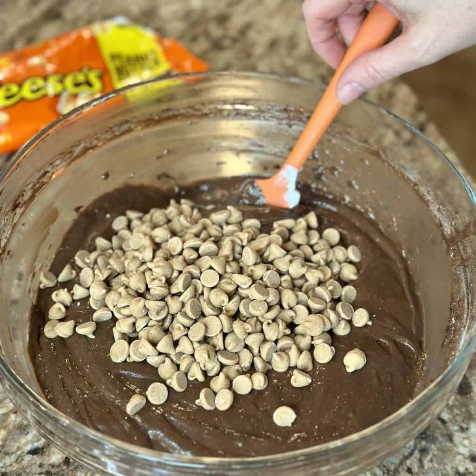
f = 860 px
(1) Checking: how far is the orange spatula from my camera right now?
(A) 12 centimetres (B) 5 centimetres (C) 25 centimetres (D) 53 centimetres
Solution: D
